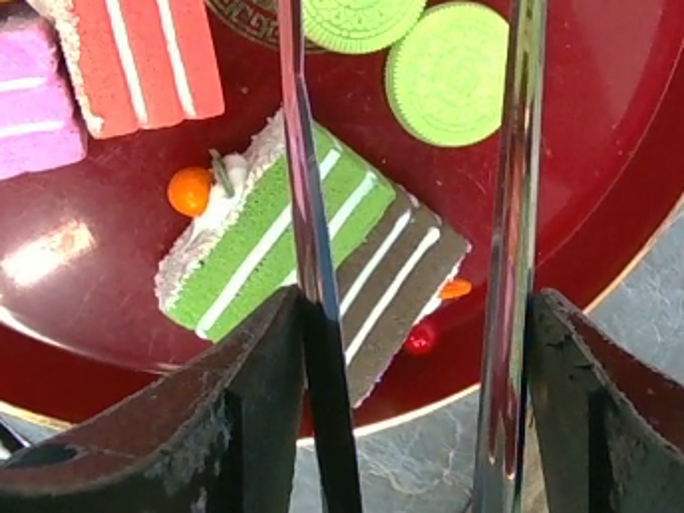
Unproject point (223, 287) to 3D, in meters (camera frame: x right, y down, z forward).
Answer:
(-0.031, 0.008, 0.215)

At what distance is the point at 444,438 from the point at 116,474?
24.1cm

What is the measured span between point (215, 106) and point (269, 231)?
0.04 meters

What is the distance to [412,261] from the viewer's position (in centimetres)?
23.1

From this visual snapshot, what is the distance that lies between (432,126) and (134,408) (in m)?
0.16

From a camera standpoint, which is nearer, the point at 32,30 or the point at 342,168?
the point at 32,30

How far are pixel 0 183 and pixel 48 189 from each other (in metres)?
0.01

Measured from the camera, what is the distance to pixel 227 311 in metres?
0.22

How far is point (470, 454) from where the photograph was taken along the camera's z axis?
0.996ft

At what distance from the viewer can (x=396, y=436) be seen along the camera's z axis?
0.29 meters

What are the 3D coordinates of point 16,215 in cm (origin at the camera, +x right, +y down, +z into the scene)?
(-8.7, -1.1, 22.0)

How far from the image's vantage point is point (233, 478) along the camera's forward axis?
9.5 centimetres

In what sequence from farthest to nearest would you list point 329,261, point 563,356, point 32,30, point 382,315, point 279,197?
point 382,315
point 279,197
point 32,30
point 329,261
point 563,356

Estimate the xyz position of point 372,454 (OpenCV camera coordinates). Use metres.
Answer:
(0.012, 0.072, 0.289)

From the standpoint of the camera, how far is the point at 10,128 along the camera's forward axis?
0.19 meters

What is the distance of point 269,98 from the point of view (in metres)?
0.23

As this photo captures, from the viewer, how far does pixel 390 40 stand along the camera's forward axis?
223 millimetres

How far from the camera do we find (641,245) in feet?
0.84

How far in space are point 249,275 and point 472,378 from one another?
0.09m

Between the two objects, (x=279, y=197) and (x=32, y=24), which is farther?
(x=279, y=197)

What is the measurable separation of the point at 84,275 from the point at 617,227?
174mm

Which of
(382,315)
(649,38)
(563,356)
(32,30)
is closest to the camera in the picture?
(563,356)
